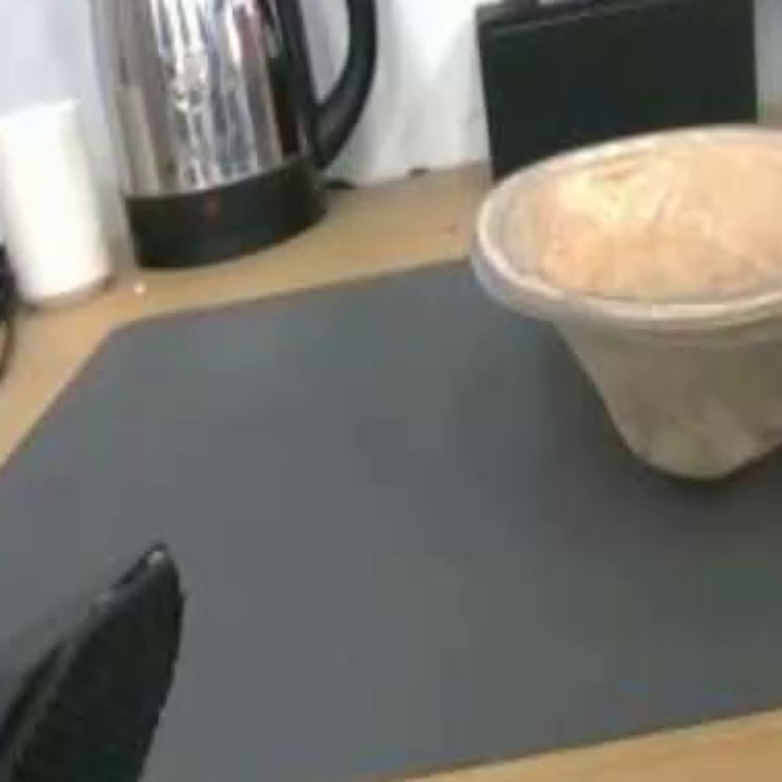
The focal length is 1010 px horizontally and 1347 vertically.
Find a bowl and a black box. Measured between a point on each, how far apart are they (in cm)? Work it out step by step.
Bowl: at (700, 258), depth ≈ 43.9 cm
Black box: at (645, 58), depth ≈ 72.0 cm
Gap in the image plane ≈ 14.9 cm
Depth gap = 72.0 - 43.9 = 28.1 cm
Distance = √(gap in the image plane² + depth gap²) = √(14.9² + 28.1²) = 31.8 cm
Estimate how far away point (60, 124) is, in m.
0.674
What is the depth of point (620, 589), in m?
0.311
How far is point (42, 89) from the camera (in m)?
0.827
